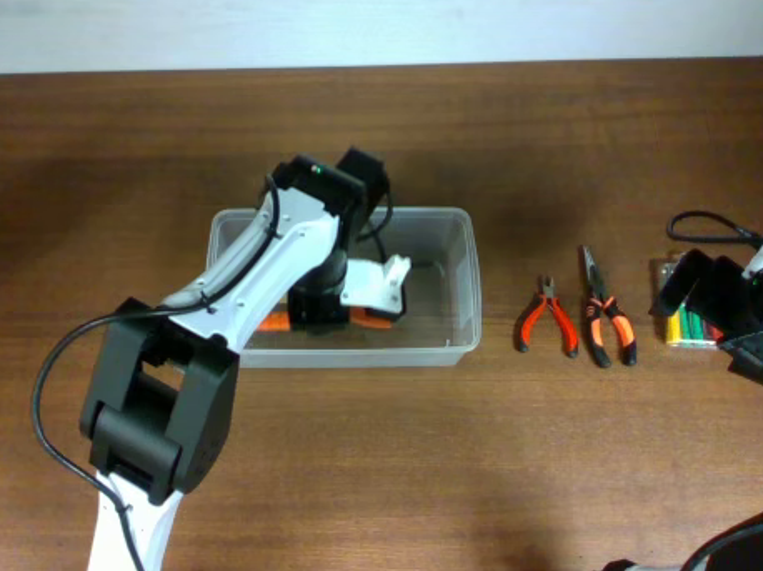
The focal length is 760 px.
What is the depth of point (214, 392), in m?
0.499
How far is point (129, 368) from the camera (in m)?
0.517
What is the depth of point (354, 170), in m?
0.736
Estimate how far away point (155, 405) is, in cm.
53.8
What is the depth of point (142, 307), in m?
0.519
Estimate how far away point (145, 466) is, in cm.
53.6
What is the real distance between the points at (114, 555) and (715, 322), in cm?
55.4
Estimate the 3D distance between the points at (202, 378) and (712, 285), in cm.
47.6
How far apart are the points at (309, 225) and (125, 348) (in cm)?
18.1
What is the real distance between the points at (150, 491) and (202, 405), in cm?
9.1
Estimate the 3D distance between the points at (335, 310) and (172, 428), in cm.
31.4
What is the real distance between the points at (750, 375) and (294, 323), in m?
0.448
